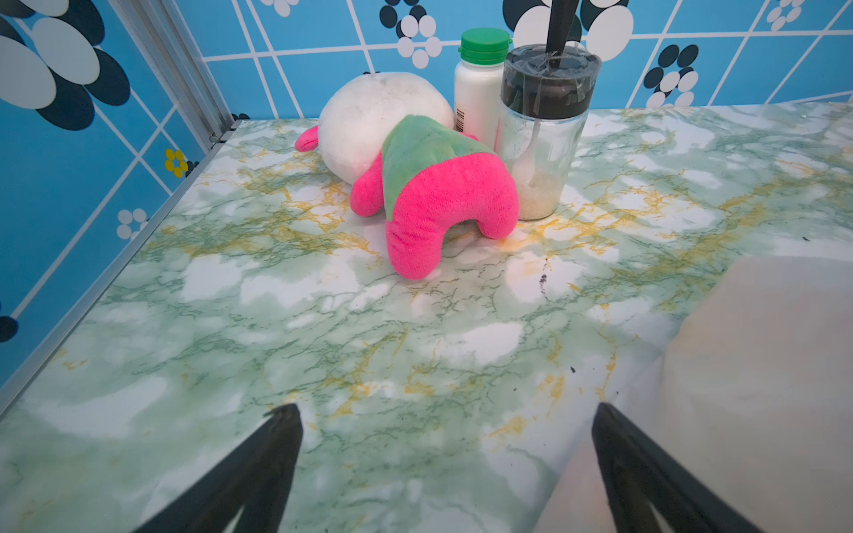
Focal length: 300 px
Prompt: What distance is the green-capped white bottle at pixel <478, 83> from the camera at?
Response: Approximately 248 millimeters

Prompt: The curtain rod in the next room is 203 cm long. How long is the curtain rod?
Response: 203 cm

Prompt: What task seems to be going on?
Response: The gripper seems to be about to pick up something from the marbled surface, perhaps the plush toy.

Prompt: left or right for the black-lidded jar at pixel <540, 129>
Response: Right

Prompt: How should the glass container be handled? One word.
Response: Carefully

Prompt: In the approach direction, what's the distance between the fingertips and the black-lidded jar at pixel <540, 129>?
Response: Approximately 152 millimeters

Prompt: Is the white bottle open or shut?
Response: The white bottle is shut with its cap on.

